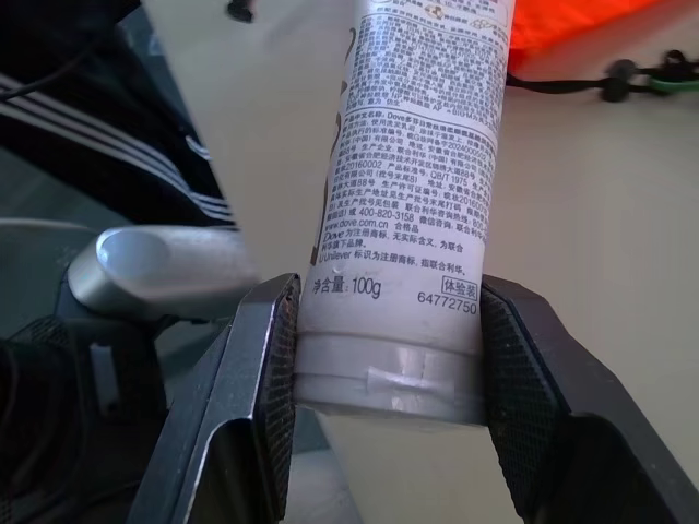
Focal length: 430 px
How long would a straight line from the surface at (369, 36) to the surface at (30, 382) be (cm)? around 24.4 cm
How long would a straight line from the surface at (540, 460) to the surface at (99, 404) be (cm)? around 27.4 cm
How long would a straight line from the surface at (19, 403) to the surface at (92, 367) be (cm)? around 5.5 cm
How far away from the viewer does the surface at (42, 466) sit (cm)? around 21.7 cm
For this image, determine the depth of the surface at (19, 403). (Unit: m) around 0.216 m
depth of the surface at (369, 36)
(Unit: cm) around 10.1 cm
